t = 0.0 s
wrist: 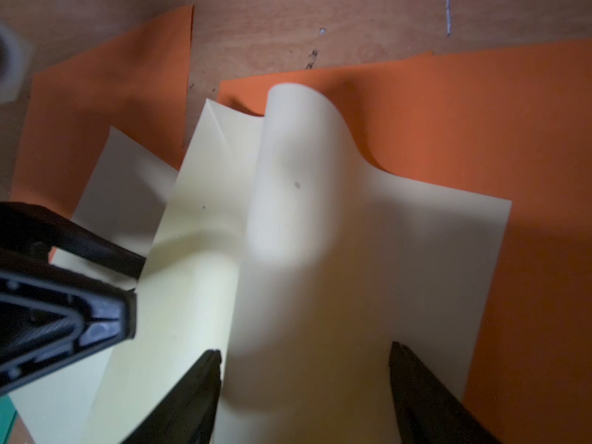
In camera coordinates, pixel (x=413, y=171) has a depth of 10.5 cm.
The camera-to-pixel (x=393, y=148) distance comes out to 11.0 cm.
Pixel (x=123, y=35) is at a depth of 19.5 cm.
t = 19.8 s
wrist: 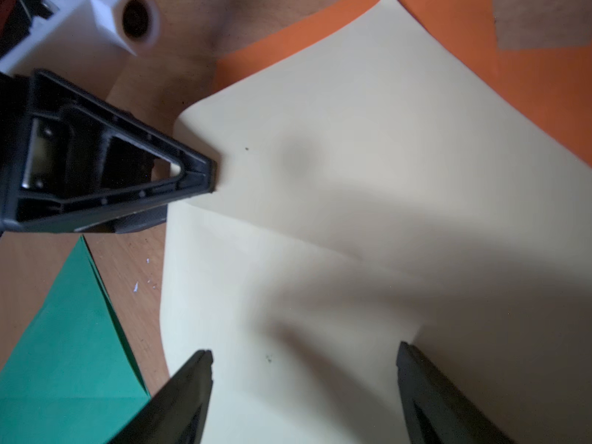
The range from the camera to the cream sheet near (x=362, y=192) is 11.8 cm.
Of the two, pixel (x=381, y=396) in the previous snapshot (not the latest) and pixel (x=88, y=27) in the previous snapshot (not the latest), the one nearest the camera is pixel (x=381, y=396) in the previous snapshot (not the latest).
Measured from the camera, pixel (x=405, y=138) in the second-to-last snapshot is 10.8 cm away.
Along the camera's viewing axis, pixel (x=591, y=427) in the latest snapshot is 7.1 cm out.
